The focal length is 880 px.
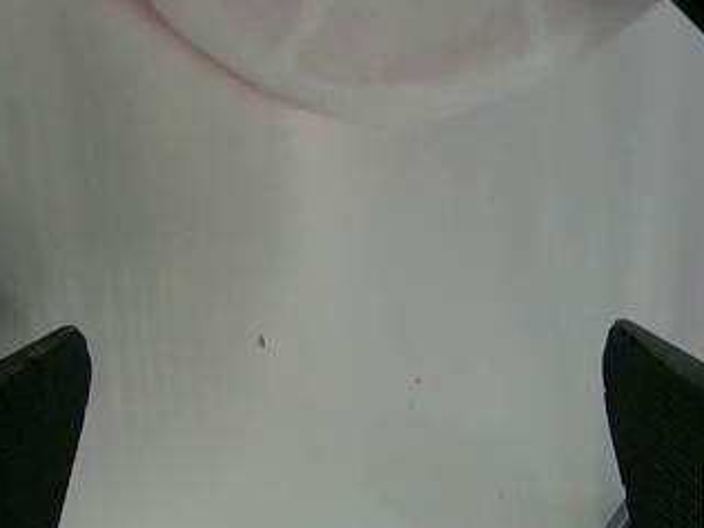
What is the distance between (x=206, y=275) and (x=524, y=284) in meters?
0.18

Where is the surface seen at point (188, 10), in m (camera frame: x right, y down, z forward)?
(-0.033, -0.052, 0.175)

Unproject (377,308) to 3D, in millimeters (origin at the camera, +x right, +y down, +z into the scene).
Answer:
(7, 13, 253)

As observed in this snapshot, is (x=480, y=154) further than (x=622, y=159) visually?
No

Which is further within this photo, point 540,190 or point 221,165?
point 540,190

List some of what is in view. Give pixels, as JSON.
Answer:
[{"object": "mesh", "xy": [390, 34]}]

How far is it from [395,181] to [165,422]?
101 mm

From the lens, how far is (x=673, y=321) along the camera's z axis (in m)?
0.56

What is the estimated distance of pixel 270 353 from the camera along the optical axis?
0.703ft

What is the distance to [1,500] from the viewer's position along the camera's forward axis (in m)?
0.11

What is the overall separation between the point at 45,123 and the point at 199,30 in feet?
0.14

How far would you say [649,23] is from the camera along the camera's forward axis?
44.4cm

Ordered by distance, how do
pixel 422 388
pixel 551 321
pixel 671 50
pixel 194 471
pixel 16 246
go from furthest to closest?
pixel 671 50, pixel 551 321, pixel 422 388, pixel 194 471, pixel 16 246

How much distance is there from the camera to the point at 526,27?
207 millimetres

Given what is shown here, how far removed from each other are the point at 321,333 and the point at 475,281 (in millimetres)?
91

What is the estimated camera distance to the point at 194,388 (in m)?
0.19

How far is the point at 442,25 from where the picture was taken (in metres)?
0.20

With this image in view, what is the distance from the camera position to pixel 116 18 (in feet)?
0.53
